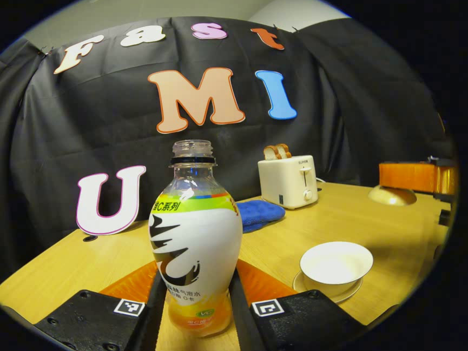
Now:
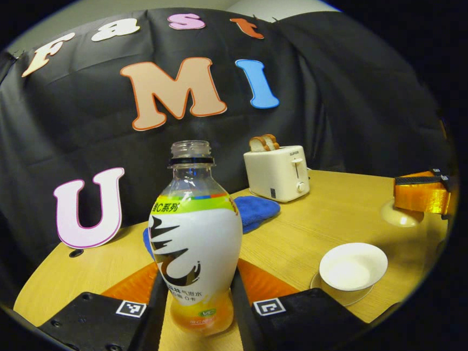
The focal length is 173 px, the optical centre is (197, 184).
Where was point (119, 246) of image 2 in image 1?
[131, 236]
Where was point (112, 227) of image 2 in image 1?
[129, 218]
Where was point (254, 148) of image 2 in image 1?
[267, 156]
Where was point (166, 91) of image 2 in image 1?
[189, 98]
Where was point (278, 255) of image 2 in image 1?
[273, 252]
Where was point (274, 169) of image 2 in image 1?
[283, 176]
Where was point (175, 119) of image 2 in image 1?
[196, 125]
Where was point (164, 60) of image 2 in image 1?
[188, 69]
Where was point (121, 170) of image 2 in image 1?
[143, 168]
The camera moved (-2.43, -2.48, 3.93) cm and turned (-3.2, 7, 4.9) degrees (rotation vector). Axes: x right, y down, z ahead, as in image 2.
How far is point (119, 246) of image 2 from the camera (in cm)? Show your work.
In image 1: (131, 236)
Lens distortion: too large to triangulate
Depth by eye ≈ 40.6 cm
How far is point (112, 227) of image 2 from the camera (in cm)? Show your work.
In image 1: (129, 218)
Lens distortion: too large to triangulate
Depth by eye ≈ 44.9 cm
